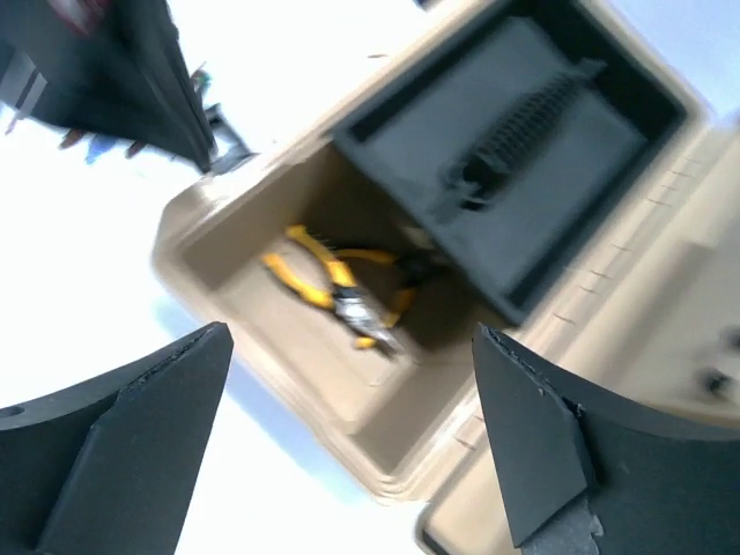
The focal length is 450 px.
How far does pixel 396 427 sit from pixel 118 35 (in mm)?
312

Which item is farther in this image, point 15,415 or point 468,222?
point 468,222

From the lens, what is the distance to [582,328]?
1.052ft

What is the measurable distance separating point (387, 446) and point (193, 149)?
0.806 ft

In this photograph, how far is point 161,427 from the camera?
0.334 feet

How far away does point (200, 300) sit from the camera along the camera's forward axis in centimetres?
28.5

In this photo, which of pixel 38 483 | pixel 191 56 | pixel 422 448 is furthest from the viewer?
pixel 191 56

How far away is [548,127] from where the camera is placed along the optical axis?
36.8 cm

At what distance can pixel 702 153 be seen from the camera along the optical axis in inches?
15.25

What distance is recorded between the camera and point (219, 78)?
49.9cm

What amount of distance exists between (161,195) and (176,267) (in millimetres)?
210

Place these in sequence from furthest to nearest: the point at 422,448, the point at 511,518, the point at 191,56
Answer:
the point at 191,56
the point at 422,448
the point at 511,518

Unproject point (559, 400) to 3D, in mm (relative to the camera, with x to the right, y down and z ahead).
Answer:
(36, 22, 87)

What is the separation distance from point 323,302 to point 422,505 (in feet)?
0.738

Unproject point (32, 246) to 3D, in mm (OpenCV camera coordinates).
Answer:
(-321, -36, 425)

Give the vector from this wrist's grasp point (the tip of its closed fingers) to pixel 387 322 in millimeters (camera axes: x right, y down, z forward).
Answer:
(25, 23, 328)

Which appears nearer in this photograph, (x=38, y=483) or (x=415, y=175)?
(x=38, y=483)

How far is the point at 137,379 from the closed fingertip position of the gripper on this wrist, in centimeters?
6.9

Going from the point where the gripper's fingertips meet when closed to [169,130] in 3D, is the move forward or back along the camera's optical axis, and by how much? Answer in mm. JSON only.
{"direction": "forward", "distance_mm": 62}

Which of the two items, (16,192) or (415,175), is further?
(16,192)

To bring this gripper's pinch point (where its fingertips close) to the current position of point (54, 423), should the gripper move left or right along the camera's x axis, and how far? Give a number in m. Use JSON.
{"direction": "left", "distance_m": 0.042}

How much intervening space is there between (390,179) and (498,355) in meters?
0.226

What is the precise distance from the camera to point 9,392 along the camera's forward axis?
0.398m

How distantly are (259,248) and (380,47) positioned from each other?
0.680 feet

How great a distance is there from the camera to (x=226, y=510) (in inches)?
16.36

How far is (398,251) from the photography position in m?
0.494

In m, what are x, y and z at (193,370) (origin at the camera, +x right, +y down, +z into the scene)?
(-0.047, 0.023, 0.120)
